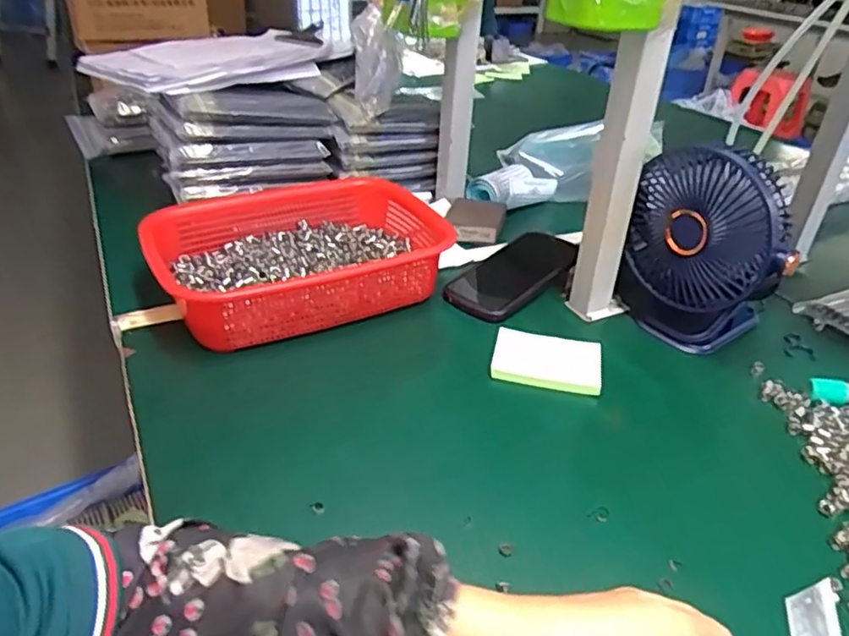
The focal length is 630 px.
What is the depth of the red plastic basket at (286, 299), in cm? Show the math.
Opposite edges: (158, 285), (455, 231)
Real span ≈ 31.1 cm
Span in pixels = √((455 − 158)² + (285 − 231)²) = 302 px
Distance = focal length × real span / span in pixels = 630 × 31.1 / 302 = 64.9 cm
